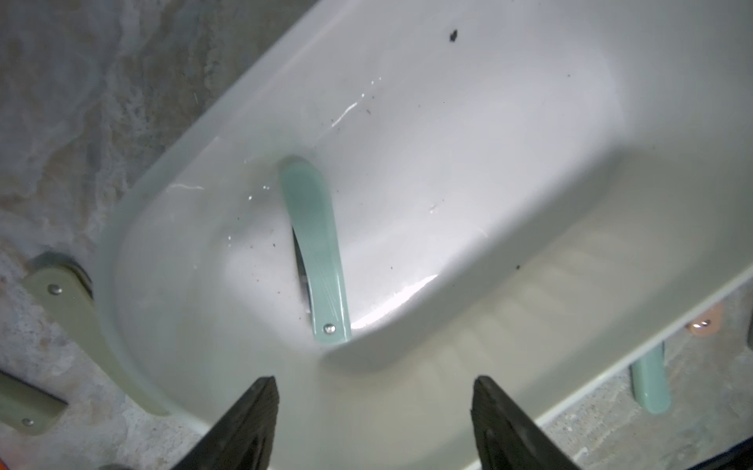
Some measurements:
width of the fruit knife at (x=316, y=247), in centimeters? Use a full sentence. The true width of the fruit knife at (x=316, y=247) is 2.0 centimeters.
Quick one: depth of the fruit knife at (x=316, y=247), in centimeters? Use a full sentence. The camera sees the fruit knife at (x=316, y=247) at a depth of 12.9 centimeters.
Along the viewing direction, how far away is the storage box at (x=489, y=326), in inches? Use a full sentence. The storage box at (x=489, y=326) is at a depth of 6.6 inches.
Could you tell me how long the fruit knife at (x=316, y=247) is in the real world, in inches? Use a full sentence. The longest measurement of the fruit knife at (x=316, y=247) is around 3.8 inches.
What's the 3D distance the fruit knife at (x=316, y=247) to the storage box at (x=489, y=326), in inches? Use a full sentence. The estimated distance from the storage box at (x=489, y=326) to the fruit knife at (x=316, y=247) is 4.7 inches.
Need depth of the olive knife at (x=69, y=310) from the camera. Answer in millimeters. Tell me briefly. The depth of the olive knife at (x=69, y=310) is 143 millimeters.
